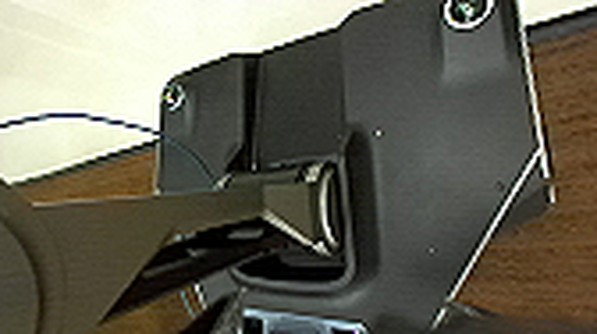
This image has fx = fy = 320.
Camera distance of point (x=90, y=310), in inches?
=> 6.4in
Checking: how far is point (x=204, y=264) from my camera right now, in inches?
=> 10.3in
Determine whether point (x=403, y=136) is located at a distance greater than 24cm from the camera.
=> yes
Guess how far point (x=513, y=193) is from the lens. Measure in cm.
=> 36.2cm
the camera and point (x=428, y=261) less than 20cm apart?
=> no
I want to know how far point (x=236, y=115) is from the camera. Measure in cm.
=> 58.2cm
